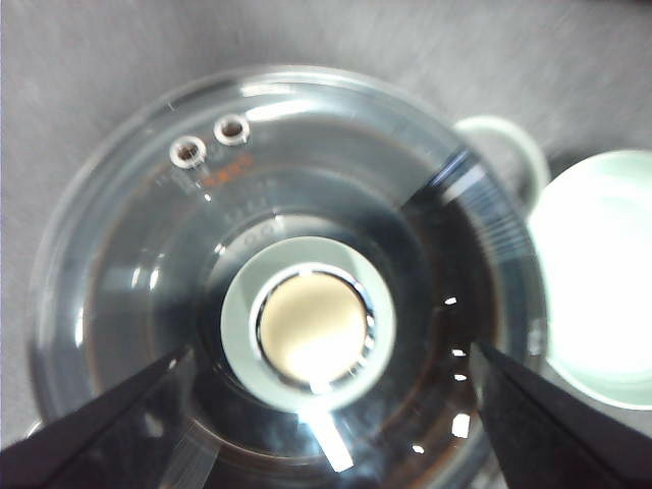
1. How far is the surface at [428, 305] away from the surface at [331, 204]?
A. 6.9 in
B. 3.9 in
B
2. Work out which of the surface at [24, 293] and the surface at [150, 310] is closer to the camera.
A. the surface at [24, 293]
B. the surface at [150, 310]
B
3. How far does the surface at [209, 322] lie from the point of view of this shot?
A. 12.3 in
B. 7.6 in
A
